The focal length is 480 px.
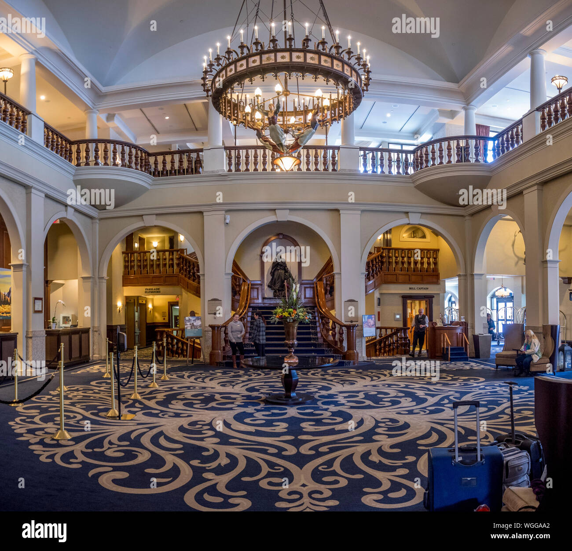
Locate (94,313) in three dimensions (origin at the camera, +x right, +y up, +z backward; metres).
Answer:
(-5.44, -1.08, -13.62)

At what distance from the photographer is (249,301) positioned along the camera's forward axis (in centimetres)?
1480

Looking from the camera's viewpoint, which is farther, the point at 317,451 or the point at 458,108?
the point at 458,108

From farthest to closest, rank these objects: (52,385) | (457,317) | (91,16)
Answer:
1. (457,317)
2. (91,16)
3. (52,385)

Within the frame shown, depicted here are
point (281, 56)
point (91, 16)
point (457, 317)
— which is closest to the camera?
point (281, 56)

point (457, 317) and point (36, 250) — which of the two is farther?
point (457, 317)

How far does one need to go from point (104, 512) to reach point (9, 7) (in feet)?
33.4

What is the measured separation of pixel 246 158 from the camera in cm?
1316

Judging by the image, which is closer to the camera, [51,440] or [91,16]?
[51,440]

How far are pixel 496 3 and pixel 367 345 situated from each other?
30.4ft

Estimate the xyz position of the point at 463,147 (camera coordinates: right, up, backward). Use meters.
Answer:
(4.65, 3.34, -12.54)

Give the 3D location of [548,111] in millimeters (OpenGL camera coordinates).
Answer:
(5432, 3411, -9922)

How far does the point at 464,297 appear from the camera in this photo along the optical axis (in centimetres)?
1379

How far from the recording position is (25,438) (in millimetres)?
5523

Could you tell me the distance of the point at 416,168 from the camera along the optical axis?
1343cm

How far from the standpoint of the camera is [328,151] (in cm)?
1375

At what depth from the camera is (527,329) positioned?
415 inches

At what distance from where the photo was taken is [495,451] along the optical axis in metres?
3.18

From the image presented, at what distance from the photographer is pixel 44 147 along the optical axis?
10.7m

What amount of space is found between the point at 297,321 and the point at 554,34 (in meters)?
8.14

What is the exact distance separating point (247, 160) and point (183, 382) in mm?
6540

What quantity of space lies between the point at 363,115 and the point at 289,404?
12285 millimetres

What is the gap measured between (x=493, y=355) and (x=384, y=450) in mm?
10987
